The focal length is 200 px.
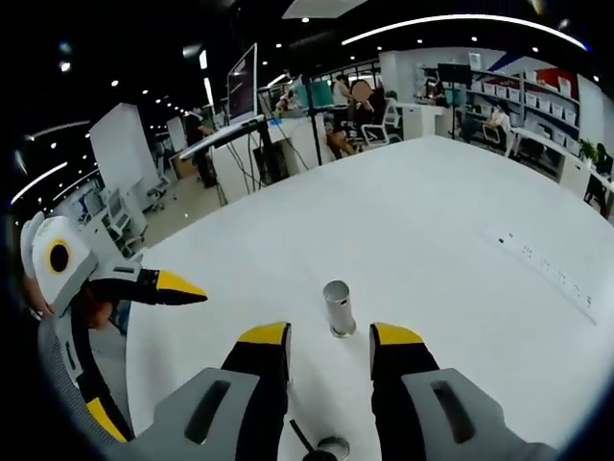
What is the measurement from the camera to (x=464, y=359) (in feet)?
0.411

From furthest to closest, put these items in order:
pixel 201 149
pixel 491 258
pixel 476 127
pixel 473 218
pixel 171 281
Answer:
pixel 476 127 > pixel 201 149 > pixel 473 218 > pixel 491 258 > pixel 171 281

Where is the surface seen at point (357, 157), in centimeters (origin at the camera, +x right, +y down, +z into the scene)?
(11.6, -23.8, 58.5)

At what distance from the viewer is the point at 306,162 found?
6.631 ft

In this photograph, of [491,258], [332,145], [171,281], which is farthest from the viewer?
[332,145]

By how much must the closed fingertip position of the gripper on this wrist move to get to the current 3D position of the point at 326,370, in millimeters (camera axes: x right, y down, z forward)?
(2, 58, 28)

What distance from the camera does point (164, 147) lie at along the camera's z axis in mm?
3478

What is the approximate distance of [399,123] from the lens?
2898 millimetres

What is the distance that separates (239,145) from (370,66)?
15.182 feet

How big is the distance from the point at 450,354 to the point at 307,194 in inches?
15.07

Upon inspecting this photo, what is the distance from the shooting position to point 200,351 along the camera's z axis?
175 millimetres

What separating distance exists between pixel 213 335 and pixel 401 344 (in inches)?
8.20

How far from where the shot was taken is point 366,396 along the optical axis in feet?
0.416

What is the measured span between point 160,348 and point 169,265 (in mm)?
183

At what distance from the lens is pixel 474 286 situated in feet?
0.601

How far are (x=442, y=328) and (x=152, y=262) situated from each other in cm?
51.9

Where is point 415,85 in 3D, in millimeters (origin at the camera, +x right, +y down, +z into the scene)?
(2346, -3620, 3568)

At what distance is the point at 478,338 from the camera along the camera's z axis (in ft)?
0.446

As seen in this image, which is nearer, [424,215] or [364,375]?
[364,375]

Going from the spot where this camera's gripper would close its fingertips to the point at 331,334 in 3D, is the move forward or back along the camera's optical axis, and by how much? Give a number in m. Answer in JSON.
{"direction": "forward", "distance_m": 0.056}

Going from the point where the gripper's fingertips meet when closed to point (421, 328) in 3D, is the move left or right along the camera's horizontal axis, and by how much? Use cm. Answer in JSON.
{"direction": "right", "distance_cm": 9.5}

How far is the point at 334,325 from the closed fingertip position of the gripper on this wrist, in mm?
47

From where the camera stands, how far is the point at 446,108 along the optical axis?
259.4 centimetres

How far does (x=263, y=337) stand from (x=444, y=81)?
4.174 metres

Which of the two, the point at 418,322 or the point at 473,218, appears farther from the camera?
the point at 473,218

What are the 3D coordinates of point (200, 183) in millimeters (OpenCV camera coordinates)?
(-2310, -996, 3423)

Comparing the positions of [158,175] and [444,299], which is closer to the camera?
[444,299]
